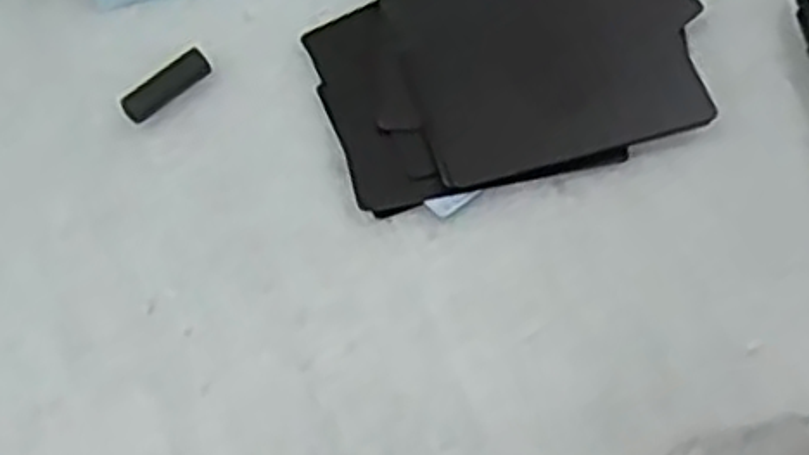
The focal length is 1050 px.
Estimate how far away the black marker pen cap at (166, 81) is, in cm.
33.8
